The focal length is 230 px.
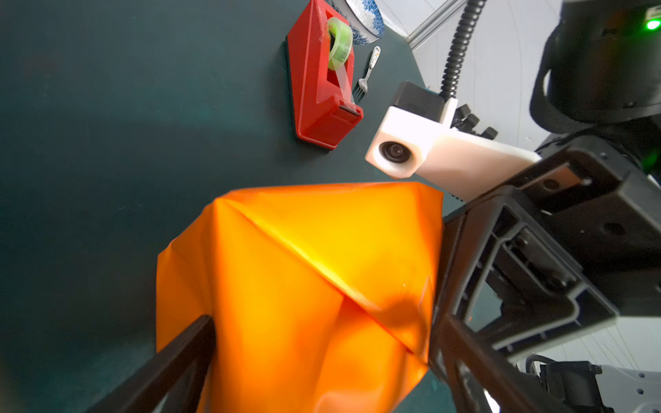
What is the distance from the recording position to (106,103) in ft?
0.542

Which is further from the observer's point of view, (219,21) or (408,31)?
(408,31)

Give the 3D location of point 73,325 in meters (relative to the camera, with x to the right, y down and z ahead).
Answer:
(-0.139, 0.065, 0.127)

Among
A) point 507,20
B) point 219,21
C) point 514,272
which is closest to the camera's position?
point 514,272

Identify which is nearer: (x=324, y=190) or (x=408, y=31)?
(x=324, y=190)

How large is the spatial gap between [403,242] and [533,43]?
716 millimetres

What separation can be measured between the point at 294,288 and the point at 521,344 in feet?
0.394

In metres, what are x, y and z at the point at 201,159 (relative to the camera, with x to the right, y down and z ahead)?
(-0.107, -0.031, 0.198)

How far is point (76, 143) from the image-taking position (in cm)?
14.9

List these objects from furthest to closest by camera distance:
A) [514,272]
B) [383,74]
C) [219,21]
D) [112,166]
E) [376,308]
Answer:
1. [383,74]
2. [219,21]
3. [112,166]
4. [514,272]
5. [376,308]

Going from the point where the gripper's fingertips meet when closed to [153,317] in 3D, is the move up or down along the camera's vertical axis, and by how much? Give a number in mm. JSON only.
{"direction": "down", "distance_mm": 21}

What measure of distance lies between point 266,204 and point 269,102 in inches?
8.39

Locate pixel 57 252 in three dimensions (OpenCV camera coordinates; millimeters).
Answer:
(-153, 29, 130)

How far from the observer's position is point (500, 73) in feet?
1.913

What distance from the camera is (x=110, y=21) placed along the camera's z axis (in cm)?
18.1

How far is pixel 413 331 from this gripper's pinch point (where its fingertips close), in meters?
0.037

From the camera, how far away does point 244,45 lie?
265 mm

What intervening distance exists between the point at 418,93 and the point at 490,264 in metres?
0.096

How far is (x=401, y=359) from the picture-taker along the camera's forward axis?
93 millimetres

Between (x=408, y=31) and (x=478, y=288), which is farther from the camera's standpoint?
(x=408, y=31)

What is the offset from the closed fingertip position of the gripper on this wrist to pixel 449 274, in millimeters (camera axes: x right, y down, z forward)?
(63, -15, 23)

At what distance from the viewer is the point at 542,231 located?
4.31 inches

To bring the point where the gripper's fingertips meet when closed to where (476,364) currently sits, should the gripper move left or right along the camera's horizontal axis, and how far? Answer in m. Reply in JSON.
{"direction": "right", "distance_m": 0.049}

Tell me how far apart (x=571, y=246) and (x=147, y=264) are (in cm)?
24.3

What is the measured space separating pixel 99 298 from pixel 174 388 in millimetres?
102

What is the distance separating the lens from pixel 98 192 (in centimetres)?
14.8

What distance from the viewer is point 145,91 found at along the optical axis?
184 millimetres
